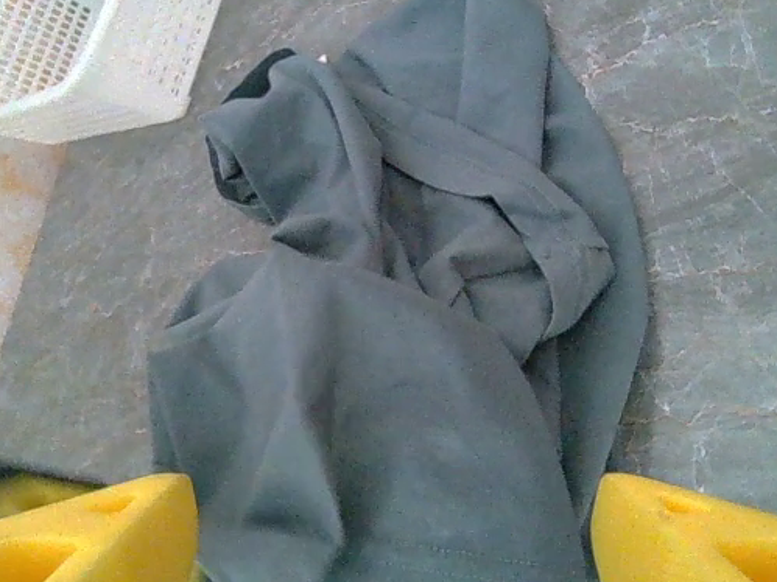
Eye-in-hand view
- How does the cloth @ (388, 394) compare with the white basket @ (91, 64) in distance from the camera? Answer closer or farther.
Options: farther | closer
- closer
- Given the cloth @ (388, 394), is the white basket @ (91, 64) left or right of it in the image?
Options: right | left
- left
- As seen in this image, should the gripper go up or down to move toward the white basket @ (91, 64)?
Options: up | down
- up
- To get the white basket @ (91, 64) onto the cloth @ (388, 394), is the required image direction down or up?
Options: up | down
- down
